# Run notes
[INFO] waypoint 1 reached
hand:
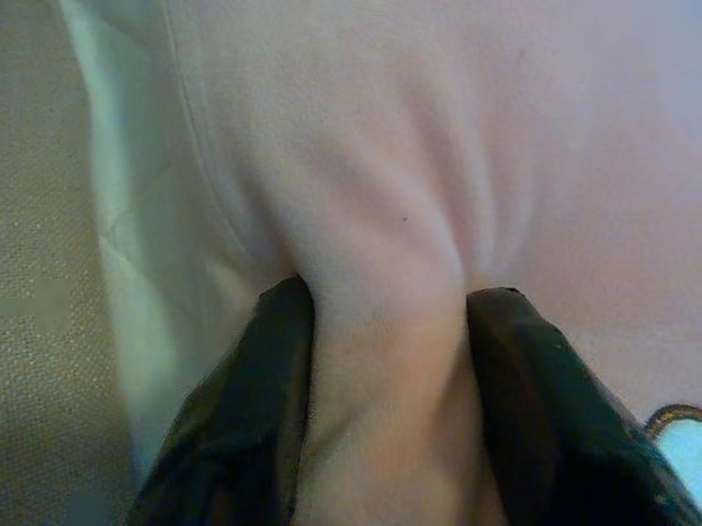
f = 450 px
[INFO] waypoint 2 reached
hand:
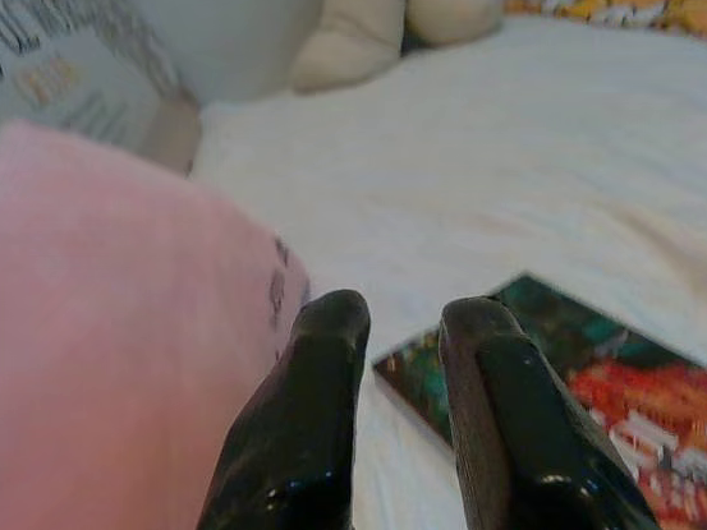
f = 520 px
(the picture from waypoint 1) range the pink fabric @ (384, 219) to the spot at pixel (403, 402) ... 3.3 cm
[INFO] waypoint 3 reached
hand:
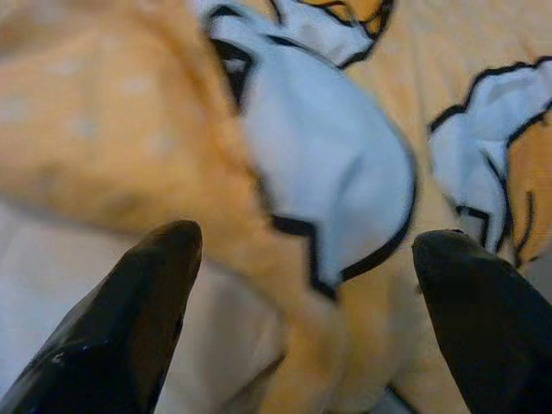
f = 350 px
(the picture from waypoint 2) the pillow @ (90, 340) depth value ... 23.0 cm
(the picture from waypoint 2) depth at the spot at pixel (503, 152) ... 61.0 cm
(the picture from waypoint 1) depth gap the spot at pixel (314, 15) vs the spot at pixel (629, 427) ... 2.8 cm
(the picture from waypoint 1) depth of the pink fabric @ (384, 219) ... 8.4 cm
